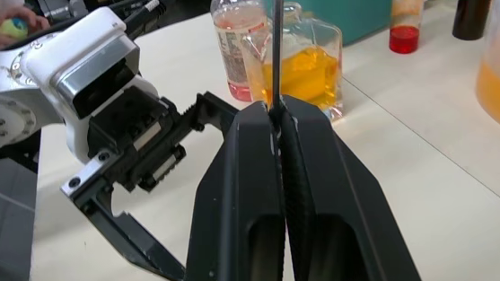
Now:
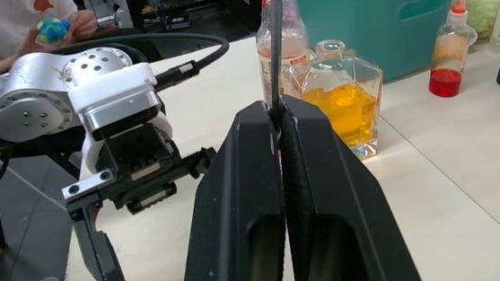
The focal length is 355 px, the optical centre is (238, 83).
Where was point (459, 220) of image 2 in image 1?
[426, 171]
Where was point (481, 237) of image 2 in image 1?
[447, 184]
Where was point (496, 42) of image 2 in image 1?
out of view
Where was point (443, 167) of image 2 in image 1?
[408, 121]
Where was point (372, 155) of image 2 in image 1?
[338, 118]
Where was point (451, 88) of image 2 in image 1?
[410, 44]
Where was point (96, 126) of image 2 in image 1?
moved
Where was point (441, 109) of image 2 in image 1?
[402, 65]
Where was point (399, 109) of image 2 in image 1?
[362, 70]
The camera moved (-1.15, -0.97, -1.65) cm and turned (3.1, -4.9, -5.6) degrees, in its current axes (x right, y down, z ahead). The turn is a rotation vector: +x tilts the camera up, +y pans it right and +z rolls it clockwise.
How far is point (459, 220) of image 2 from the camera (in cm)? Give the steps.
Same point in image 1: (426, 171)
Lens distortion: small
Corrected for the turn = (426, 171) rotated by (-3.1, 4.9, 5.6) degrees = (459, 218)
Parallax in y = 218 − 220 = -2 px, too small to triangulate
Estimated depth ≈ 32.4 cm
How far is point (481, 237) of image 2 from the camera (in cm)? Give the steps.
Same point in image 1: (447, 184)
Lens distortion: small
Corrected for the turn = (447, 184) rotated by (-3.1, 4.9, 5.6) degrees = (482, 235)
Parallax in y = 235 − 237 = -2 px, too small to triangulate
Estimated depth ≈ 30.8 cm
